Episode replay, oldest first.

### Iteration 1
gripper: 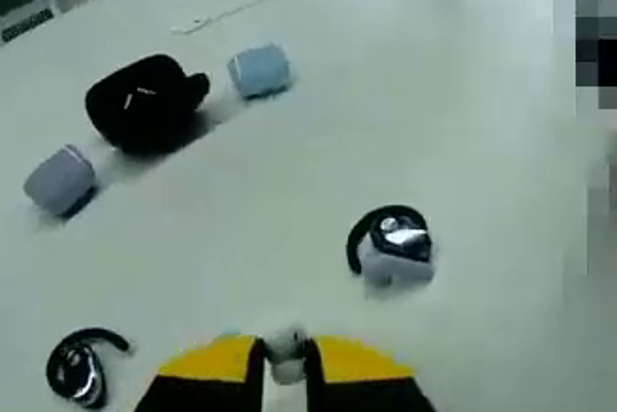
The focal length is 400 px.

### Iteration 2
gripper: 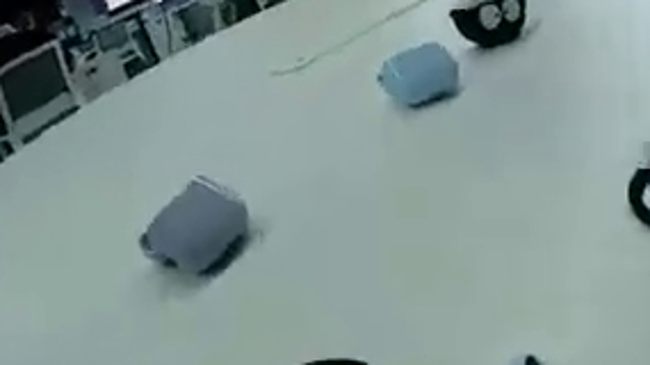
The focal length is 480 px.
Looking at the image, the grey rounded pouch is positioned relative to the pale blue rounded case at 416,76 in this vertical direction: down.
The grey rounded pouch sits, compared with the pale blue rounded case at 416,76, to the left in the photo.
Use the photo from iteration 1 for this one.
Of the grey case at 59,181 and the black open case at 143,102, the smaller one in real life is the grey case.
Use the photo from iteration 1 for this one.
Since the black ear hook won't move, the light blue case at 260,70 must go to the left in the image to meet it.
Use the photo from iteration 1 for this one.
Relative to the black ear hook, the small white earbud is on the right in the image.
